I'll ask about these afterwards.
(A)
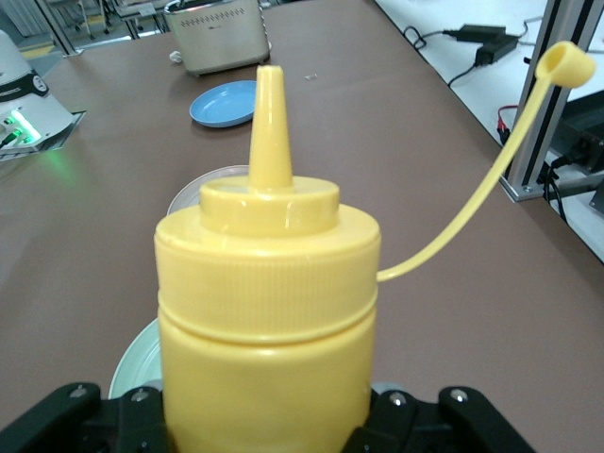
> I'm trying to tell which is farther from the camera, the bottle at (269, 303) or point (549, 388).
Point (549, 388).
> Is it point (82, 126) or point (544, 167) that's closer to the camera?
Point (544, 167).
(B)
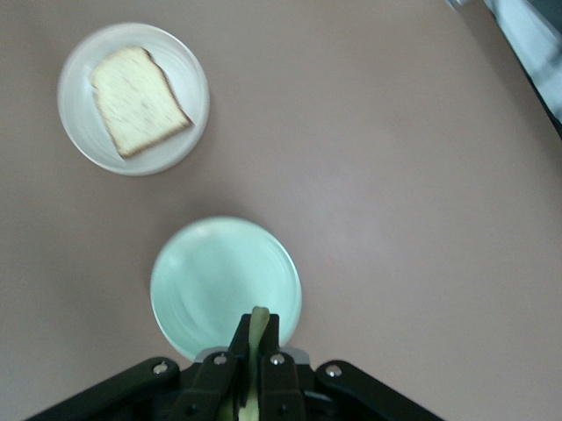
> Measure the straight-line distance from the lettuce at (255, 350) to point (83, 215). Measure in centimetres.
Approx. 44.0 cm.
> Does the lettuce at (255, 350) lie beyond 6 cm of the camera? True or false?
True.
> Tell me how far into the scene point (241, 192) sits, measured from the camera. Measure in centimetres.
Approx. 47.1 cm.
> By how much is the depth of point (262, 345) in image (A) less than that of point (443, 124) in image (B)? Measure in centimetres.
38.5 cm.
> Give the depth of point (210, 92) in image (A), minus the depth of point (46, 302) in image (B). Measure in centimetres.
44.5 cm.
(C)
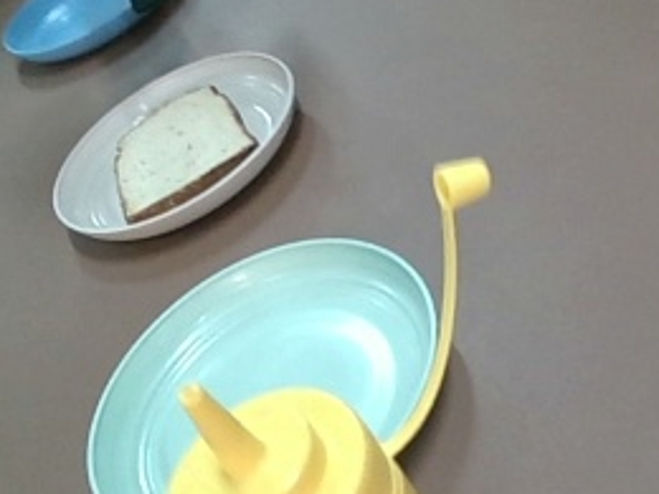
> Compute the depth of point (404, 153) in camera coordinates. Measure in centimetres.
Approx. 63.9 cm.
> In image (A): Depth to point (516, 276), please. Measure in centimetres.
Approx. 45.3 cm.
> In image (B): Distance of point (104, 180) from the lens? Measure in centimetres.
Approx. 47.5 cm.
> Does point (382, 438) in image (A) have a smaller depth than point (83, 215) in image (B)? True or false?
True.
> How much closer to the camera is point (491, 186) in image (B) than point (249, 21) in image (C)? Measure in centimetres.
42.0 cm.
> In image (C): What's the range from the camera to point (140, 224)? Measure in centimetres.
Approx. 66.7 cm.
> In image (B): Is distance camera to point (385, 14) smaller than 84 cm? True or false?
True.
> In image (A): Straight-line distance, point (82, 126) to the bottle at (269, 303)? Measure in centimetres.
Approx. 109.9 cm.
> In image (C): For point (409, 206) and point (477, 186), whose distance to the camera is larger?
Point (409, 206).
